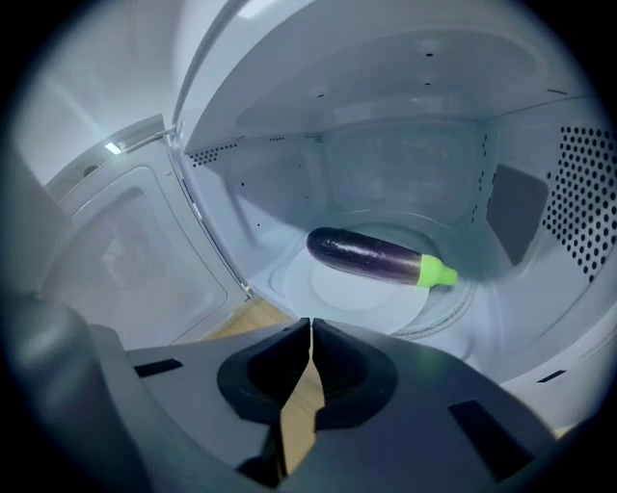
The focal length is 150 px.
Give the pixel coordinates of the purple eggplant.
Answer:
(371,257)

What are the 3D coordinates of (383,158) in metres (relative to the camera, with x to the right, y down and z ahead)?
(0.128, -0.155, 0.219)

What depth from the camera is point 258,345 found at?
0.212 feet

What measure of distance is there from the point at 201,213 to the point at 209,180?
0.126 ft

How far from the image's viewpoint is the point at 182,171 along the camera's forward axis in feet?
0.372

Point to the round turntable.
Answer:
(347, 294)

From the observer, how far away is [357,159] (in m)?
0.247

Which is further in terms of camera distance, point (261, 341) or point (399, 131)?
point (399, 131)

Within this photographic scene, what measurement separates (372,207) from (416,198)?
88mm

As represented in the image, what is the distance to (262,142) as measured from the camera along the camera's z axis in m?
0.173

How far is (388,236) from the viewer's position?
0.746ft

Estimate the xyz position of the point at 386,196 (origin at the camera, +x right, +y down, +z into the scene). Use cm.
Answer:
(14.5, -9.5, 25.5)

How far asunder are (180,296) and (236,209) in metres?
0.138

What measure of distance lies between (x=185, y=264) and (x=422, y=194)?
37.0cm

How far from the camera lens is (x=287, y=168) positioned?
0.229m

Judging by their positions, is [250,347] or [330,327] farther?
[330,327]

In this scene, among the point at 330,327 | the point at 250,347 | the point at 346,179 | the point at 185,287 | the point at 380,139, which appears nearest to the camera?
the point at 250,347

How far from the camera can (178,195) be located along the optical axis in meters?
0.119

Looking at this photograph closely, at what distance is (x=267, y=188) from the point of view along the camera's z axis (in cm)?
21.1
